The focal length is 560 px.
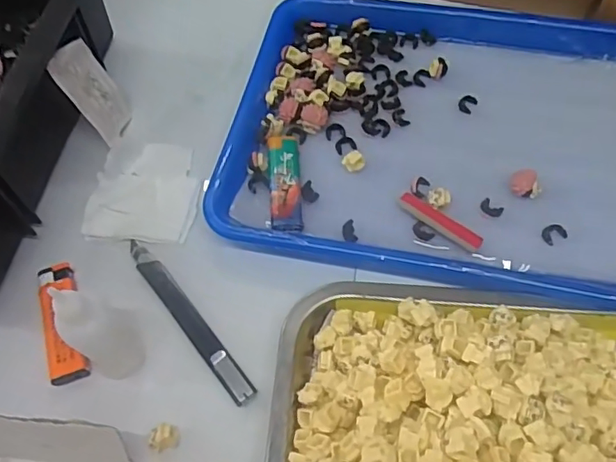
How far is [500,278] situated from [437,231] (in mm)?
55

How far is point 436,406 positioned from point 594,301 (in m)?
0.13

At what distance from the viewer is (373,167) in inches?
16.41

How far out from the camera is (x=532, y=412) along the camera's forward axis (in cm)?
28.1

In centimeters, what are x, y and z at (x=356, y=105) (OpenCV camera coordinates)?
(3.9, -10.0, 44.3)

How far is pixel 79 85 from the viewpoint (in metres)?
0.42

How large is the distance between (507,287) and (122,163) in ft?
0.97

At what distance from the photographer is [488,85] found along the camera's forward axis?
0.45 metres

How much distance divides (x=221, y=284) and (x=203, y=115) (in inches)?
5.97

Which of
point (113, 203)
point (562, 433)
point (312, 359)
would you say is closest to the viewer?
point (562, 433)

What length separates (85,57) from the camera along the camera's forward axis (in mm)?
434

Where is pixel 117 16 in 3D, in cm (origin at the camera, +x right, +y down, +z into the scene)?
(-17.2, -19.4, 50.6)

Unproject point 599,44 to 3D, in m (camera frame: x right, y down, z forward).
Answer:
(0.242, -0.155, 0.459)

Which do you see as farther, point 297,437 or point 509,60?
point 509,60

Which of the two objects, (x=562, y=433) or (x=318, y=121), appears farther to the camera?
(x=318, y=121)

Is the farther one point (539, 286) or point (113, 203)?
point (113, 203)

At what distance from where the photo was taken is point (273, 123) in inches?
17.02

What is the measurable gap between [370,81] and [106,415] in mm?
317

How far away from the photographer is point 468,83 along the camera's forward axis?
45.2 cm

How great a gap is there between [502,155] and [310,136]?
146mm

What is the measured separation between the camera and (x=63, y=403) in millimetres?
367

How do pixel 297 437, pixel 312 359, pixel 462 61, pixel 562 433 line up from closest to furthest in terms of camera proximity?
1. pixel 562 433
2. pixel 297 437
3. pixel 312 359
4. pixel 462 61

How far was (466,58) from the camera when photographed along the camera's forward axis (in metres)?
0.47
